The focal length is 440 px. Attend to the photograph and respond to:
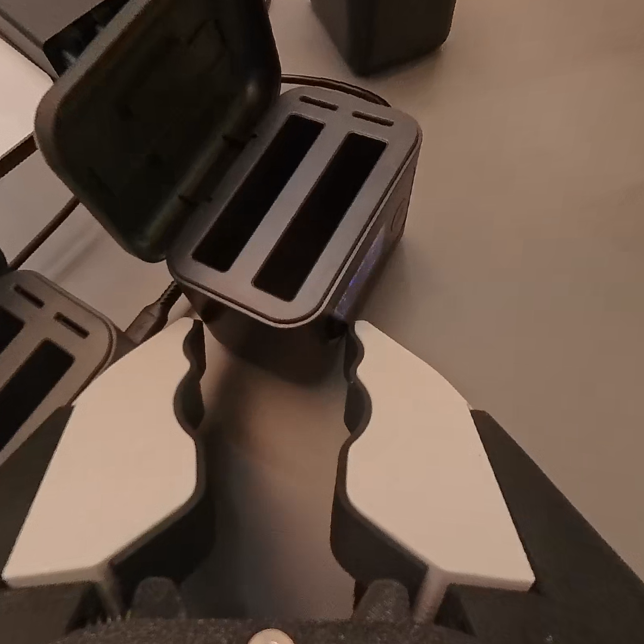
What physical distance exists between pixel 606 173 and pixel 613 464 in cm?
10.9

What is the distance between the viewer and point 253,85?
13.4 centimetres

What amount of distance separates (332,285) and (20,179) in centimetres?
17.9

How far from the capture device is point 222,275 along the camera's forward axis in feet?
0.371

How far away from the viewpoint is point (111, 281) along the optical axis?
0.173 meters

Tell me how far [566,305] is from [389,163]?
82 millimetres

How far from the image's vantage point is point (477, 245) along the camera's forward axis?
0.171m

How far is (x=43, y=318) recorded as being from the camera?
0.110 meters

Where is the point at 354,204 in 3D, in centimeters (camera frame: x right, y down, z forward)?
(0.8, -3.0, 11.9)

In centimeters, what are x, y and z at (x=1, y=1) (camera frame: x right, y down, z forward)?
(-15.9, -15.7, 21.5)

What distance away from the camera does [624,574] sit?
64 mm

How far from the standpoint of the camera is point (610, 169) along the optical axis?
0.597ft

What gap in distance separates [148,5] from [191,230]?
0.048 metres

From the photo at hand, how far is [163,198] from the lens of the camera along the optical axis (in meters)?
0.117

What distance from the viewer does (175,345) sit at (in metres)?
0.107

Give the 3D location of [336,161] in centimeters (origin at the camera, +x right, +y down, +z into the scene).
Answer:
(0.3, -4.5, 13.1)
